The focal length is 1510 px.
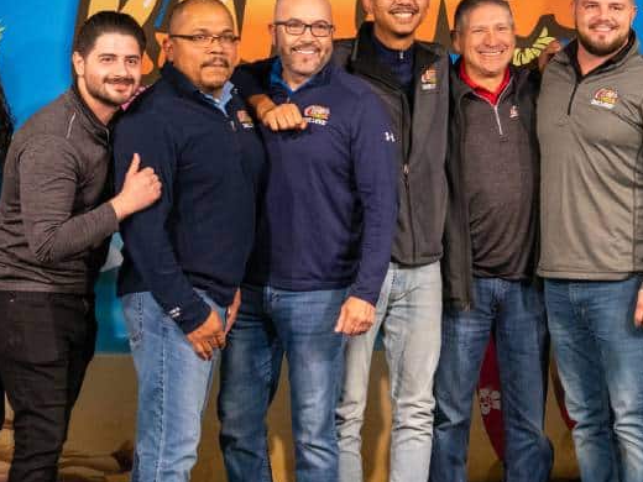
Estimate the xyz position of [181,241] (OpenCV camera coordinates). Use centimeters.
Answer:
(-37, 0, 405)

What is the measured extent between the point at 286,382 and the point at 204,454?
1.28 ft

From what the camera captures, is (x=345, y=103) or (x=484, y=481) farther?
(x=484, y=481)

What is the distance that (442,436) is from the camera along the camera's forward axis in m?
4.61

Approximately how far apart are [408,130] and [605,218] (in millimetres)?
636

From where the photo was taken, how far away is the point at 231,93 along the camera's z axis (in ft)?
14.1

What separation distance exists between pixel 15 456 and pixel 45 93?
5.56 feet

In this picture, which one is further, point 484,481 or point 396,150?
point 484,481

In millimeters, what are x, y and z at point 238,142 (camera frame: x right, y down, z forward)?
(-223, -264, 4098)

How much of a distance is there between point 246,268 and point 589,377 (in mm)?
1065

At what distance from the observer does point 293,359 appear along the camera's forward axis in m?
4.34

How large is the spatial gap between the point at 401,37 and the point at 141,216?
1.05 meters

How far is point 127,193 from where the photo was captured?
155 inches

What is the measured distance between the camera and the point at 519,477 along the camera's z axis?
183 inches

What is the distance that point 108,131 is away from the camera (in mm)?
4121

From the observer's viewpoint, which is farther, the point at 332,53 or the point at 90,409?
the point at 90,409

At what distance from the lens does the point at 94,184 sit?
4.08m

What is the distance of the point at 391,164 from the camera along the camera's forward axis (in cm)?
431

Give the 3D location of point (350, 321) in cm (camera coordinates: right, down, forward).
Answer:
(8, 23, 427)

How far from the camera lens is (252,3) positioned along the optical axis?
5401 millimetres

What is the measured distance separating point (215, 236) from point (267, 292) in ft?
1.16
